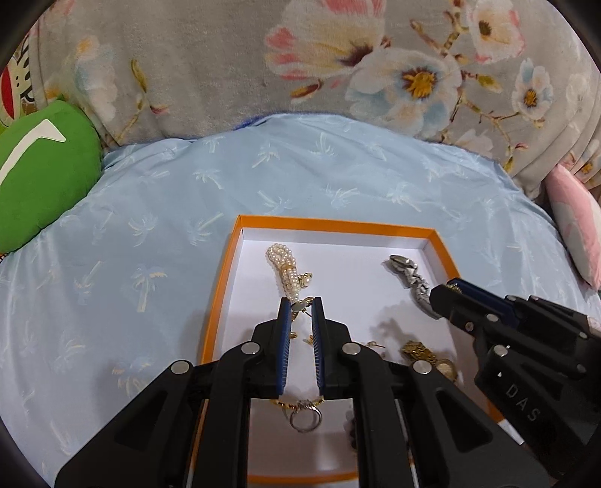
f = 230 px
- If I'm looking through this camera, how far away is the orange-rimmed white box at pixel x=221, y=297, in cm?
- Its depth is about 15.9 centimetres.
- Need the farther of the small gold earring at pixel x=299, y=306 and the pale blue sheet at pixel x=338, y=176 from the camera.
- The pale blue sheet is further away.
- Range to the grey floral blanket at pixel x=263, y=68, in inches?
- About 11.1 inches.
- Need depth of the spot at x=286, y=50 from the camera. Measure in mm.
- The spot at x=286, y=50 sits about 257 millimetres away.
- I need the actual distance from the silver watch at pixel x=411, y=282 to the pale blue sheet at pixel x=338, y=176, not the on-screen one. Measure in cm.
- Looks like 17.3 centimetres.
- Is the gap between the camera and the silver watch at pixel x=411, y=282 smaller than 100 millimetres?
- no
